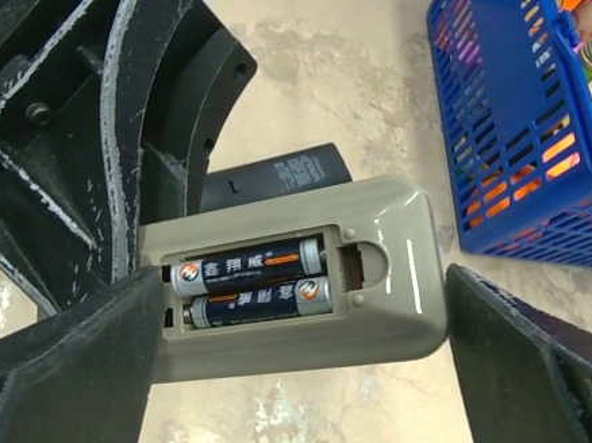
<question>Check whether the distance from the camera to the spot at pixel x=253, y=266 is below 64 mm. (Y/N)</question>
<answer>N.</answer>
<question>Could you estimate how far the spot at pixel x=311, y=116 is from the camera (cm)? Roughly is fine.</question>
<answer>It's roughly 54 cm from the lens.</answer>
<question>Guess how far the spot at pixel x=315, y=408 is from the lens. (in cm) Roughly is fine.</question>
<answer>It's 42 cm away.</answer>
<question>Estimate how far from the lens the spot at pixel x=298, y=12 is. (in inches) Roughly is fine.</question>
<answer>Somewhere near 23 in.</answer>
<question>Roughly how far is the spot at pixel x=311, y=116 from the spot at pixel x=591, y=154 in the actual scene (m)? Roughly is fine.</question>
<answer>I get 0.27 m.</answer>
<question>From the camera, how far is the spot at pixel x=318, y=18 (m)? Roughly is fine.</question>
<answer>0.60 m from the camera.</answer>
